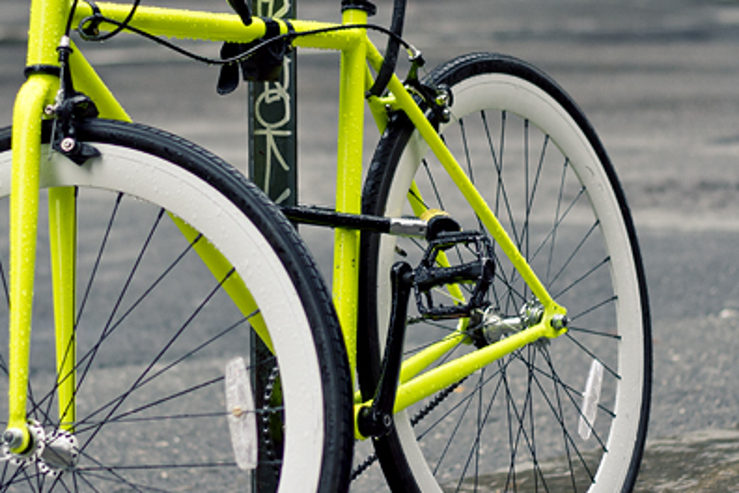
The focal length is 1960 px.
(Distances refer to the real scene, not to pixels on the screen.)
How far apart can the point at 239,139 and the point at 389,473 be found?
7.11 metres

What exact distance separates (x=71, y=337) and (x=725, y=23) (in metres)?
13.6

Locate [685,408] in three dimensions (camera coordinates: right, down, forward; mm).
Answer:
(789, 402, 4918)

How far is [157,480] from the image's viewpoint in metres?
4.57

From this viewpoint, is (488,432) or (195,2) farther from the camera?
(195,2)

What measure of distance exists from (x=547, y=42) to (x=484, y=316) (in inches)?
463

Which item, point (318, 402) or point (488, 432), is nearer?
point (318, 402)

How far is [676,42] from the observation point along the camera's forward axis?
48.2 ft

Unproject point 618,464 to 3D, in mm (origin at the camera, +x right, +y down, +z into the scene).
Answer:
(442, 386, 3501)

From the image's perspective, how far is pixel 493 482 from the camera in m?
4.11

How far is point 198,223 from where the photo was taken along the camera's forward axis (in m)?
2.56

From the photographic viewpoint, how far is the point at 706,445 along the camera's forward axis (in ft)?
14.5

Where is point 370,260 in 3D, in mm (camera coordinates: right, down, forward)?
(1, 21, 2970)

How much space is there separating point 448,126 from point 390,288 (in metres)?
0.33

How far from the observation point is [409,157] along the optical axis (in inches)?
121

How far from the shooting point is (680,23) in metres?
15.7

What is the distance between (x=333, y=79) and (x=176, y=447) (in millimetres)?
8365

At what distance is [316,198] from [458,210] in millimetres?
4672

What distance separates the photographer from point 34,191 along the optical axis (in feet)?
8.47

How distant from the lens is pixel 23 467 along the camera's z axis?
2696mm

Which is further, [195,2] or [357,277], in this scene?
[195,2]

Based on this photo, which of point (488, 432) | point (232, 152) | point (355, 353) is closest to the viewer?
point (355, 353)

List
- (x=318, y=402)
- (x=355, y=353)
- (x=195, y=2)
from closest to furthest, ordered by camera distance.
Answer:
1. (x=318, y=402)
2. (x=355, y=353)
3. (x=195, y=2)
